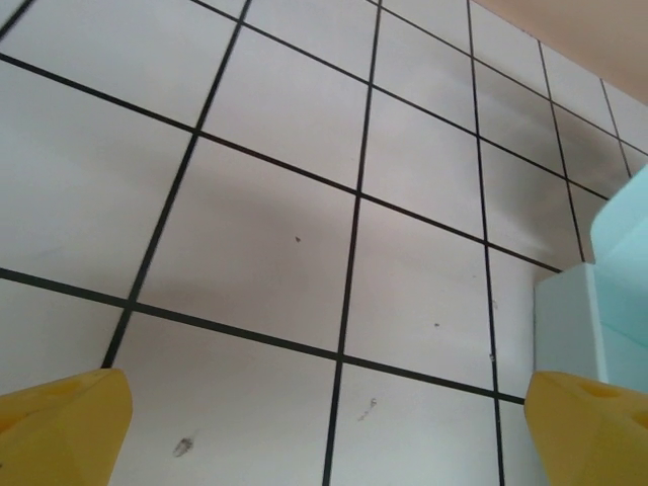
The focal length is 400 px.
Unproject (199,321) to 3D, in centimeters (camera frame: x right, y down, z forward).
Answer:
(-5.4, 3.4, 17.8)

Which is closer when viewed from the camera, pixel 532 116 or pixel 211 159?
pixel 211 159

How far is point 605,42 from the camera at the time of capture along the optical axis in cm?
46.9

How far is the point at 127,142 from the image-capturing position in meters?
0.198

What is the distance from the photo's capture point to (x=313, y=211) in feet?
0.746

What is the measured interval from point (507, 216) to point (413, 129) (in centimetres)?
9.5

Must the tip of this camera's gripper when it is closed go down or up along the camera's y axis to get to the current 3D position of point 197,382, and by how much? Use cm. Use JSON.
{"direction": "down", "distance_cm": 2.3}

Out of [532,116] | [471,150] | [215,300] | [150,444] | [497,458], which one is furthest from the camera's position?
[532,116]

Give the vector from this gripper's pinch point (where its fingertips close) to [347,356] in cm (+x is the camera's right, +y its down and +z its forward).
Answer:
(1.1, 2.2, 10.6)

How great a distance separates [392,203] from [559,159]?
0.208 metres

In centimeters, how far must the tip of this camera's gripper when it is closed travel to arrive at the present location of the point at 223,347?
9.6

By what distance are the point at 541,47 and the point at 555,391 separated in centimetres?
48.0

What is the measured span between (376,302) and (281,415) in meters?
0.078

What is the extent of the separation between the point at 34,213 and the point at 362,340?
0.161 metres

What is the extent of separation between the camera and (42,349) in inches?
5.92

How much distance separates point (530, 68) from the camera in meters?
0.411

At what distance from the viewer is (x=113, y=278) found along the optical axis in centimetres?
17.1

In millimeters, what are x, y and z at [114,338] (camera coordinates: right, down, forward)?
(-84, 38, 162)

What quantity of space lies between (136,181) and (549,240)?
289 millimetres

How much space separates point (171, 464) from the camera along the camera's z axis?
0.152 metres

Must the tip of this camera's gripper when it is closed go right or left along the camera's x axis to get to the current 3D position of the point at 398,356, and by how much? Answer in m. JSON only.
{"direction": "right", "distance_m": 0.039}

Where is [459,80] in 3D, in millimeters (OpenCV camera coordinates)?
(119, -143, 346)

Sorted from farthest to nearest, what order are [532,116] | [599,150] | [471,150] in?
[599,150], [532,116], [471,150]

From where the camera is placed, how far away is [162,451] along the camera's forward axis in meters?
0.153

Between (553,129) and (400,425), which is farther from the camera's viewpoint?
(553,129)

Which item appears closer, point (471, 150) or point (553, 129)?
point (471, 150)

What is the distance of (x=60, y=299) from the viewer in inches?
6.28
